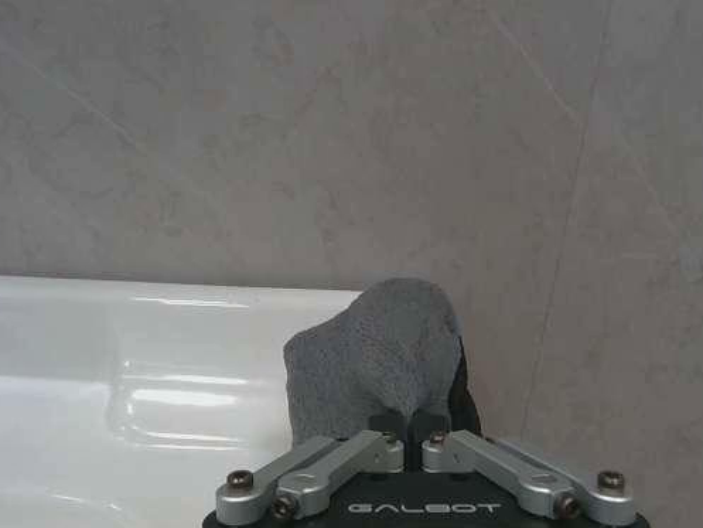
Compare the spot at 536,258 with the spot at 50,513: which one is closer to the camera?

The spot at 50,513 is nearer.

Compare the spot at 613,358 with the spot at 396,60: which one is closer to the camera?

The spot at 396,60 is nearer.

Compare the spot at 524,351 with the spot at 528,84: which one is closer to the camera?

The spot at 528,84 is nearer.

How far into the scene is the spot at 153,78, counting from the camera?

I'd estimate 332 millimetres.

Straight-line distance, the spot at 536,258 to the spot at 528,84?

That's roughly 115 millimetres.

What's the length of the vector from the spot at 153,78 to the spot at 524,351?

309 millimetres

